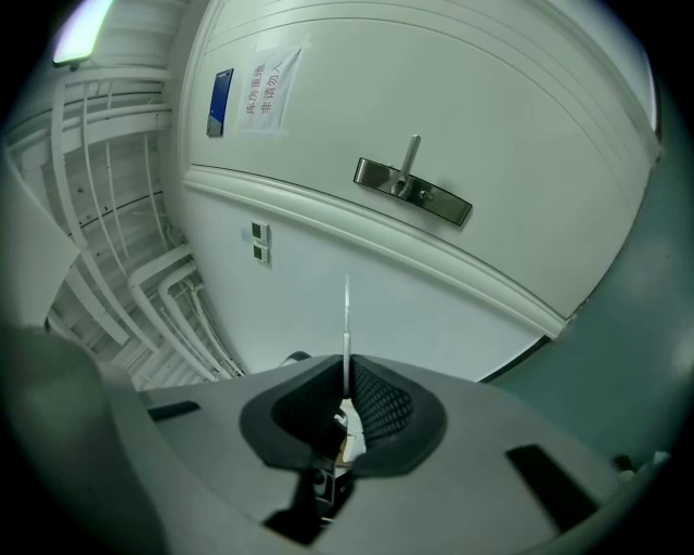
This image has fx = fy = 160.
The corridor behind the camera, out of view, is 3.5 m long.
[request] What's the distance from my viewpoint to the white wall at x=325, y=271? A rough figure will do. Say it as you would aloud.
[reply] Six hundred twenty-one millimetres.
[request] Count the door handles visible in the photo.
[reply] One
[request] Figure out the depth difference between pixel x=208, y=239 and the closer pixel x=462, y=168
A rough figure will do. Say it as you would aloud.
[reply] Four hundred thirty-five millimetres.
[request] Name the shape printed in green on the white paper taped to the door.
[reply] No green shape; it has red Chinese characters
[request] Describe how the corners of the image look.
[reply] Dark, with fisheye vignetting
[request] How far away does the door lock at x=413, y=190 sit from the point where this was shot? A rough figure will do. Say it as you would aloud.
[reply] Three hundred eighty-three millimetres.
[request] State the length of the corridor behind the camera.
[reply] 3.5 m
